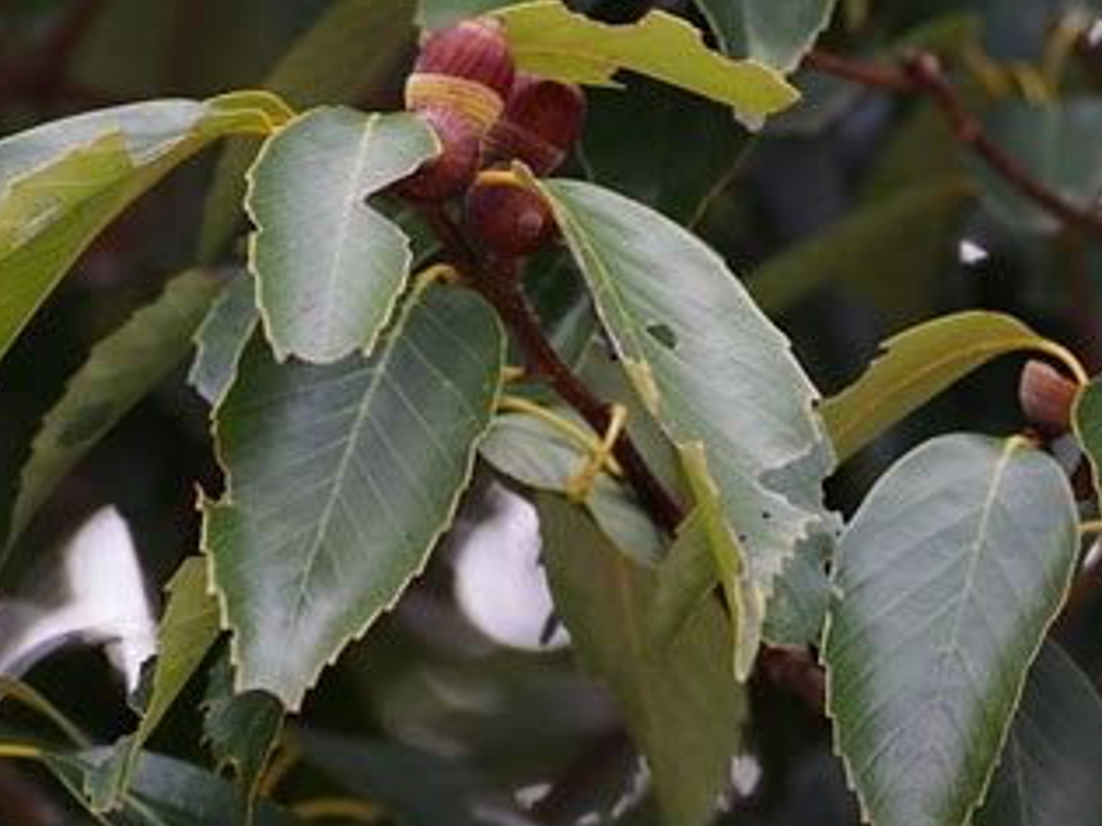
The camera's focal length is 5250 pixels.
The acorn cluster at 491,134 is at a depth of 32.7 inches.
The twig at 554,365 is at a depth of 33.7 inches.
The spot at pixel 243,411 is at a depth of 32.4 inches.
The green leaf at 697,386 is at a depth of 31.1 inches.
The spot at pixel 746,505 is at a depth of 30.9 inches.
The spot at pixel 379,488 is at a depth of 31.9 inches.
